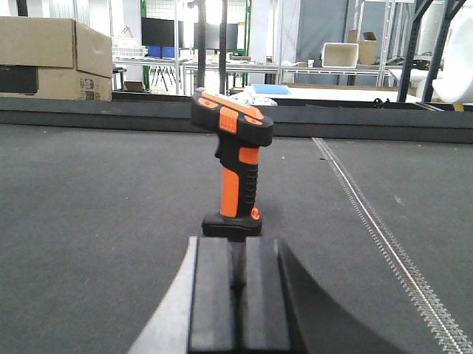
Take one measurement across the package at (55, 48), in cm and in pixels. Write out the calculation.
Actual span ≈ 21.7 cm
Edges: (54, 98), (57, 18)
Apparent span = √((57 − 54)² + (98 − 18)²) = 80 px
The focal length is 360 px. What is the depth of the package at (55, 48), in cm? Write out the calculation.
Distance from the camera = focal length × actual span ÷ apparent span = 360 × 21.7 ÷ 80 = 97.7 cm
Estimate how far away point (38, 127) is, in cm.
102.8
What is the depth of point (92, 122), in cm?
104.3
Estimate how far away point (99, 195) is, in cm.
59.7
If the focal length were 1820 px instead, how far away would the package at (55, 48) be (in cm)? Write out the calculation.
Distance from the camera = focal length × actual span ÷ apparent span = 1820 × 21.7 ÷ 80 = 493.7 cm
